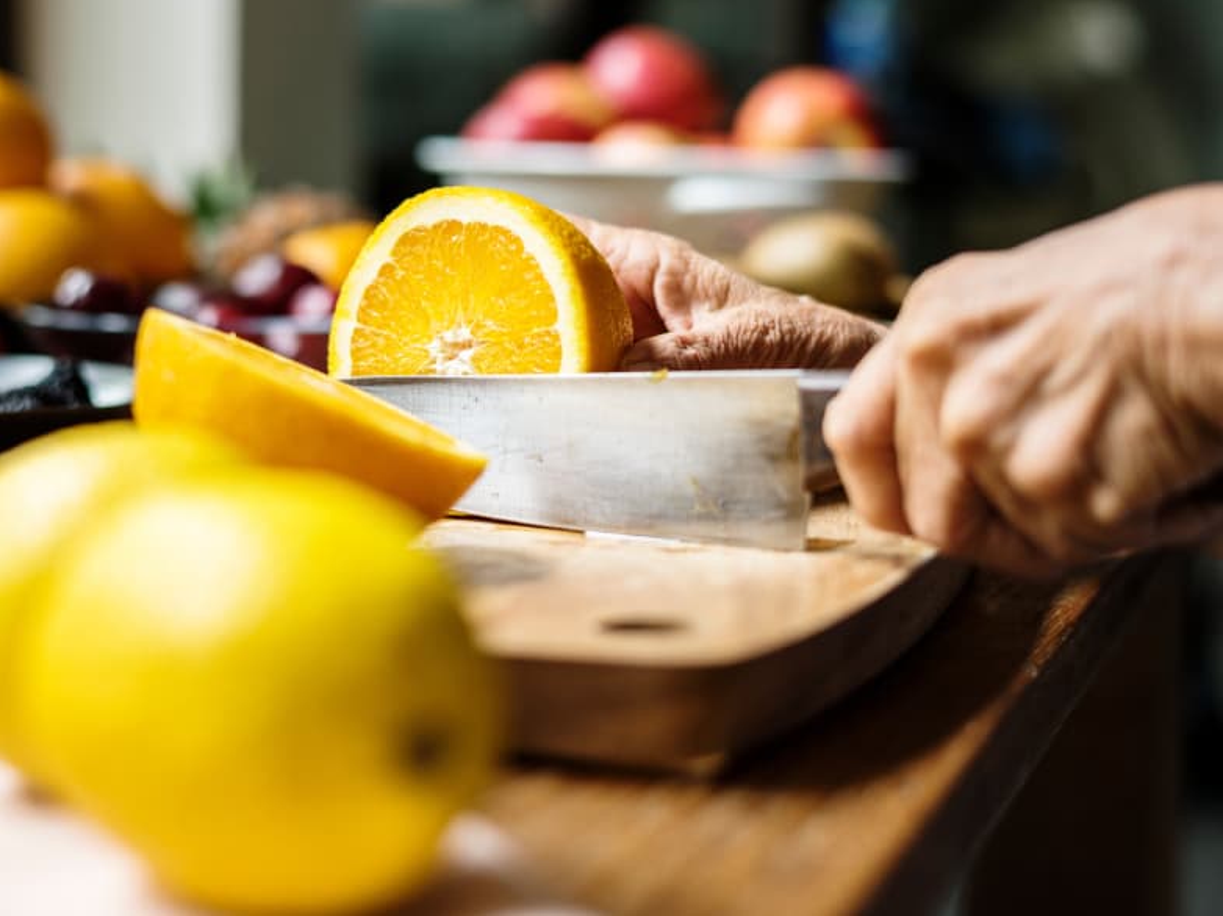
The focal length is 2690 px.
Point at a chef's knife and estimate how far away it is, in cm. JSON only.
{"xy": [638, 450], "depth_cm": 69.4}
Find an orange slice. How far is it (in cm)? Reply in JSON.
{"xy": [293, 415], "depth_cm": 65.9}
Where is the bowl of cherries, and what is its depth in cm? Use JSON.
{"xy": [213, 304], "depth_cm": 98.2}
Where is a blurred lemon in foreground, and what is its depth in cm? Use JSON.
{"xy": [21, 560], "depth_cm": 51.6}
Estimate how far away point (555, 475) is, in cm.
71.3
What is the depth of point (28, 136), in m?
1.257
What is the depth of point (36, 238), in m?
1.175
